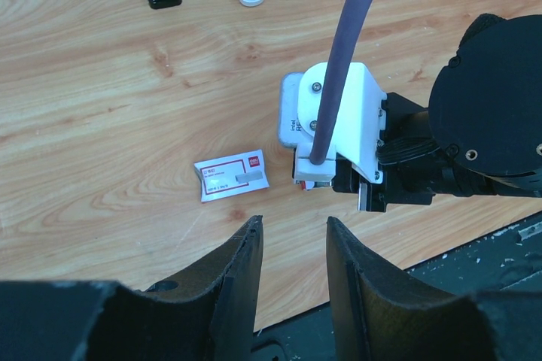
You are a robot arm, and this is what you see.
hand lateral shift for the white-and-red box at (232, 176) (centimeters) = 6.2 left
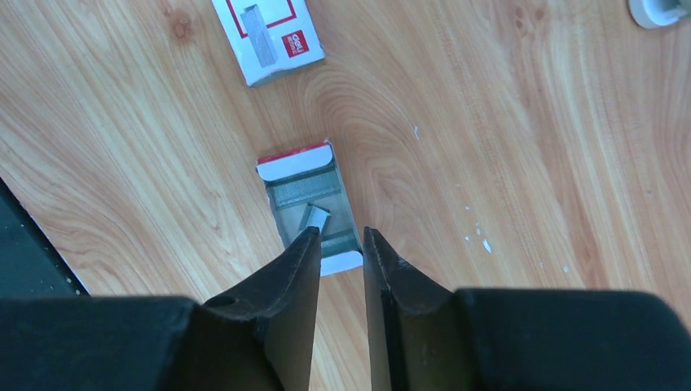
hand lateral shift for the box at (267, 24) (centimeters) = 2.8 left
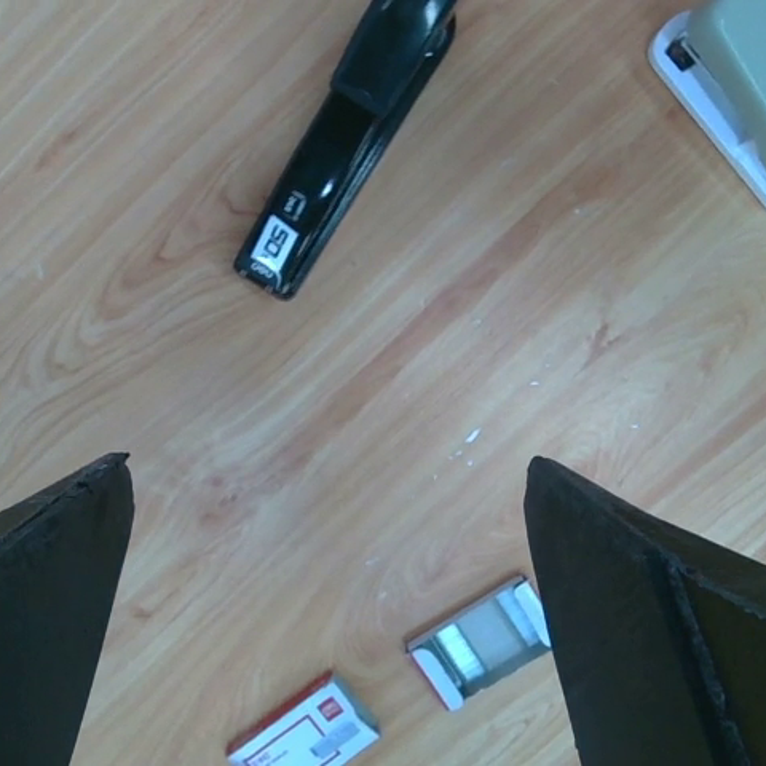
hand lateral shift for the stapler at (731, 56) (centimeters) = 15.7 right
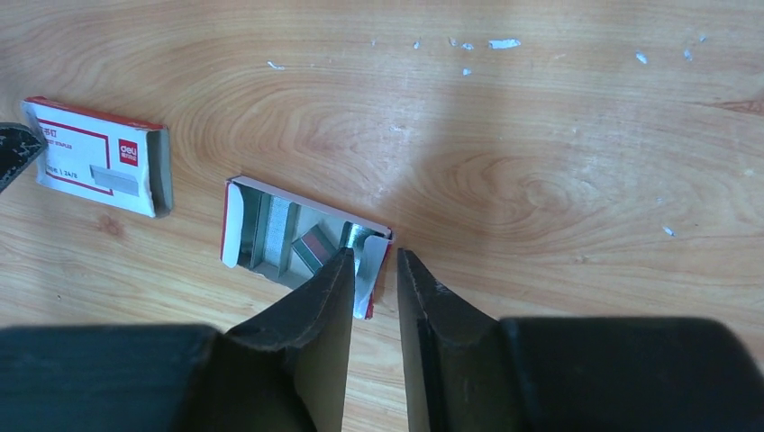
hand lateral shift for the box at (104, 159) (centimeters) = 11.1 left
